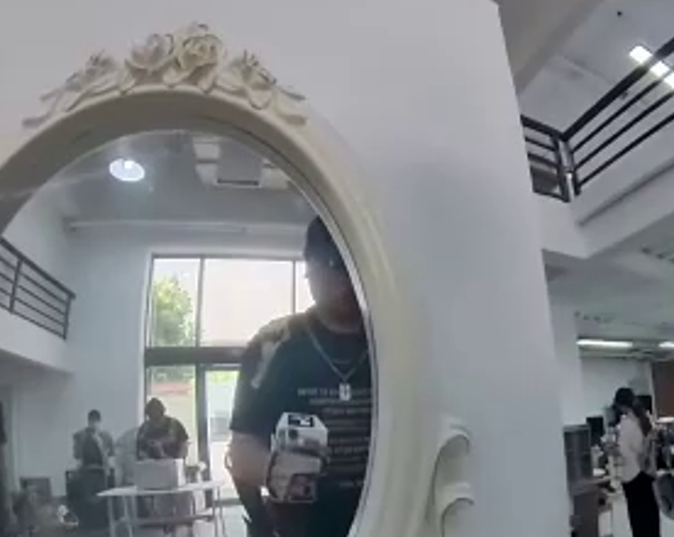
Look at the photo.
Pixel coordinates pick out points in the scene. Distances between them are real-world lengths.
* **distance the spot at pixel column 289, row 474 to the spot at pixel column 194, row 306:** 18.6 centimetres
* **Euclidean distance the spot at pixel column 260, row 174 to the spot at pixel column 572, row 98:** 463.2 centimetres
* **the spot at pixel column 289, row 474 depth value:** 31.3 centimetres
